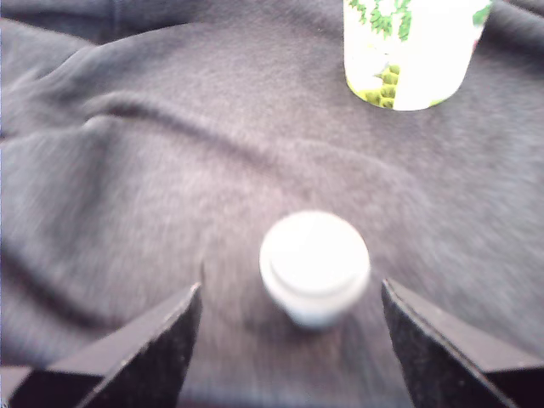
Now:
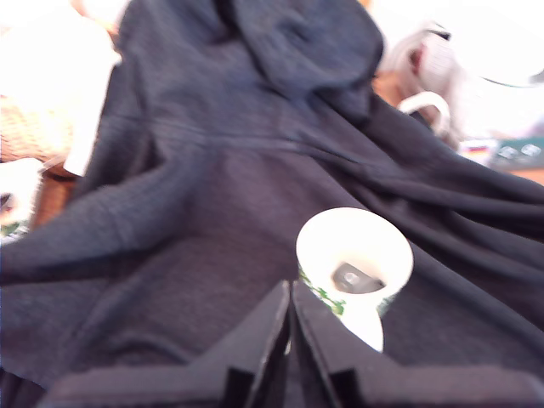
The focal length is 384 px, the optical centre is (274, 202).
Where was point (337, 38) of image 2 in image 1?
out of view
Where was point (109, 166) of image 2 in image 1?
out of view
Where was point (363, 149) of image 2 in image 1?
out of view
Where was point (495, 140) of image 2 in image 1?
out of view
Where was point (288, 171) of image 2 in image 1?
out of view
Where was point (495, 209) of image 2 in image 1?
out of view
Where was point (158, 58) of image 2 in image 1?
out of view
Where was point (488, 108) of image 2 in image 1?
out of view
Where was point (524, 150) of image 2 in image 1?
out of view
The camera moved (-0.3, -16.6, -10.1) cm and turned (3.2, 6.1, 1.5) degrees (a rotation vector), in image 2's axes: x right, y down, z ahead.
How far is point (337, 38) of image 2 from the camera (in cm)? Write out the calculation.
In image 1: out of view, so can't triangulate
Depth by eye ≈ 38.9 cm
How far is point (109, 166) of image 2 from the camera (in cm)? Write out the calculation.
In image 1: out of view, so can't triangulate
Depth by eye ≈ 37.5 cm
